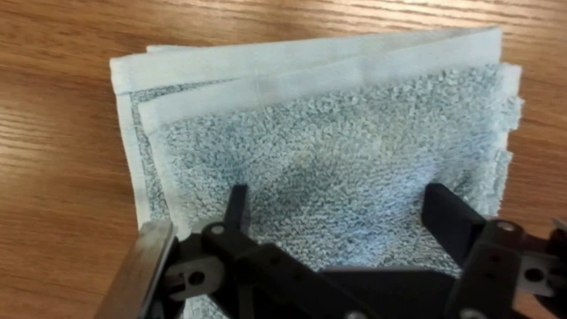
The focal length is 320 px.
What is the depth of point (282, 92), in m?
0.156
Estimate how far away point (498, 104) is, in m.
0.154
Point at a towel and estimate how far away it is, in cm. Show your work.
Position in the image: (319, 137)
Opposite edges: (129, 170), (507, 149)
Apparent span = √((507 - 129)² + (170 - 149)²) = 379 px
Physical span ≈ 18.9 cm
Depth = focal length · physical span / apparent span = 320 · 18.9 / 379 = 16.0 cm
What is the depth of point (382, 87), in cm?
15.4
